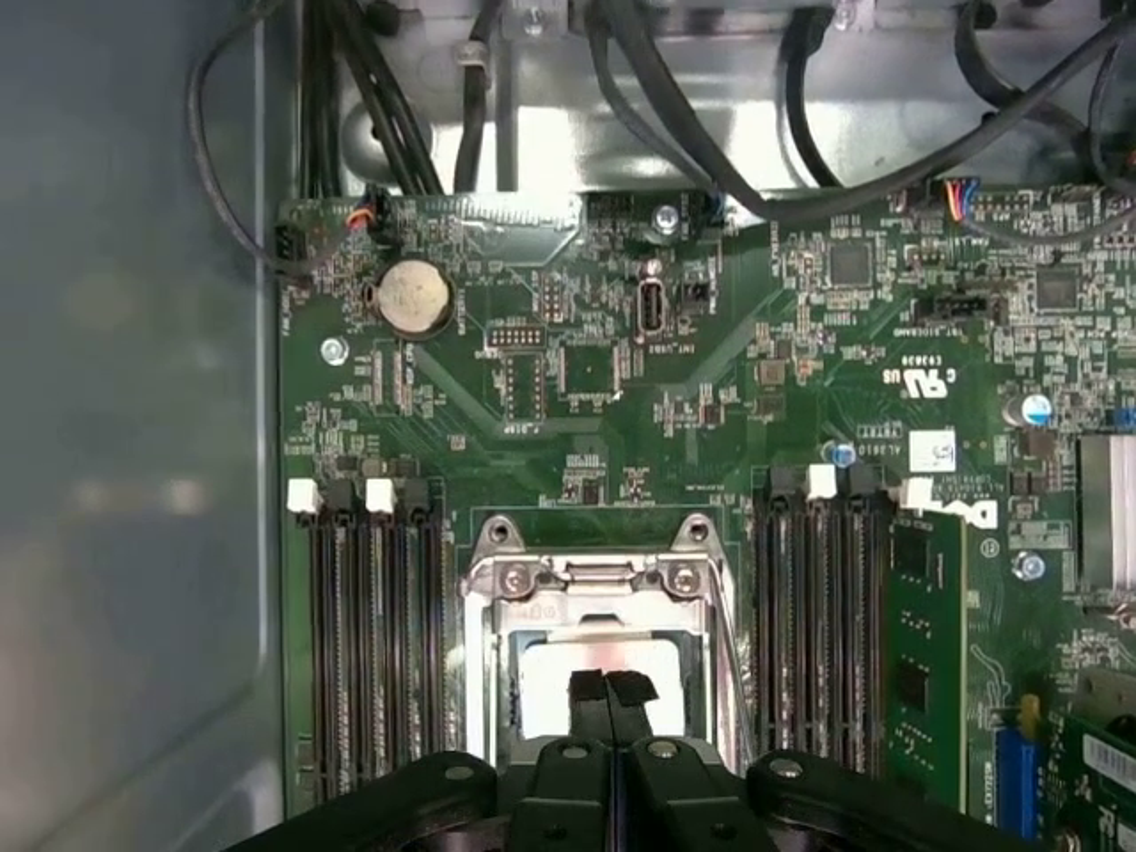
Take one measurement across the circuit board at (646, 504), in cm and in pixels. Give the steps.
Actual size: about 21.8 cm
Edge pixels: (282, 500), (1077, 510)
Size in the image = sqrt((1077 - 282)^2 + (510 - 500)^2) = 795 px
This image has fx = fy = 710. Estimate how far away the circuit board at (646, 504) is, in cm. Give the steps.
Distance = focal length * actual size / size in the image = 710 * 21.8 / 795 = 19.5 cm
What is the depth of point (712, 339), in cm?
19.8
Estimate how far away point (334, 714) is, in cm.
19.7
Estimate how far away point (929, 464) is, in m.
0.197
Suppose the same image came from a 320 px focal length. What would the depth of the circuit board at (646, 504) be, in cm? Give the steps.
Distance = focal length * actual size / size in the image = 320 * 21.8 / 795 = 8.8 cm
